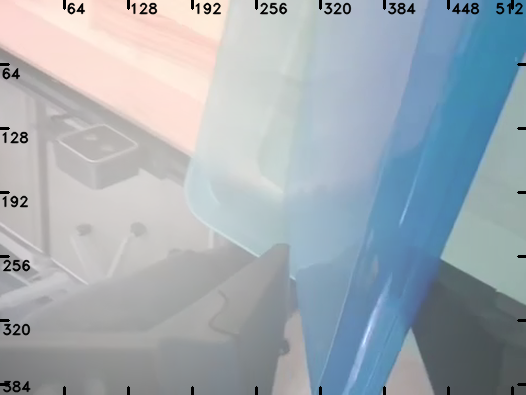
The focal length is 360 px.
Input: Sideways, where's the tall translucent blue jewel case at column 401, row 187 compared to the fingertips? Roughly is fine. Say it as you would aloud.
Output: right by seven millimetres
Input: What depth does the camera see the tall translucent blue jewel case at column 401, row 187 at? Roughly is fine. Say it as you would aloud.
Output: seventy millimetres
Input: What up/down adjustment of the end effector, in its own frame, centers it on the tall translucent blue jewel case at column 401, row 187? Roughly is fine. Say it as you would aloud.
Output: up by thirty-three millimetres
